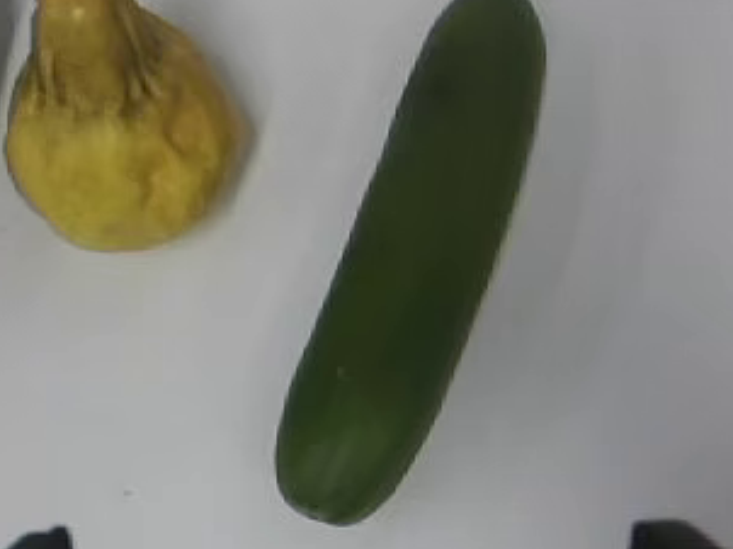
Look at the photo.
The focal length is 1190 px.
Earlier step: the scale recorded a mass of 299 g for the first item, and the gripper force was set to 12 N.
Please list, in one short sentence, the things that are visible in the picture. A long green cucumber-like vegetable, a rounded yellow-brown item with a narrow neck, and dark gripper tips at the bottom corners are visible.
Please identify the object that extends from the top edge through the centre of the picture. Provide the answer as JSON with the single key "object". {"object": "long dark green vegetable resembling a cucumber"}
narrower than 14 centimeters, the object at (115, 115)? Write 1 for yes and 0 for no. 1
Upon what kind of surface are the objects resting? A plain, whitish surface
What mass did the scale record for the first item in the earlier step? 299 g
